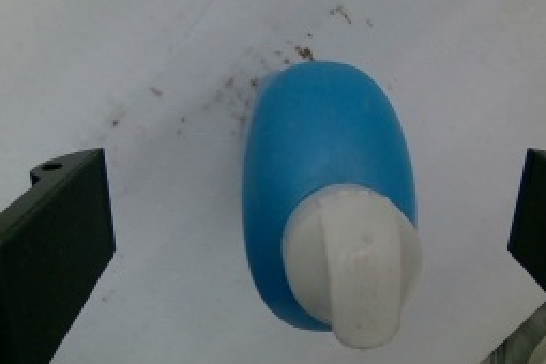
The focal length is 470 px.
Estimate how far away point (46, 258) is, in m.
0.077
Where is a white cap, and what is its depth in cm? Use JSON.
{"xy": [350, 238], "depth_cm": 9.9}
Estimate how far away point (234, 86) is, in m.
0.281
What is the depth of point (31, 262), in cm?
7.3
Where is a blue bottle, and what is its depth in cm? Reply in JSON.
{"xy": [328, 185], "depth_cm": 11.7}
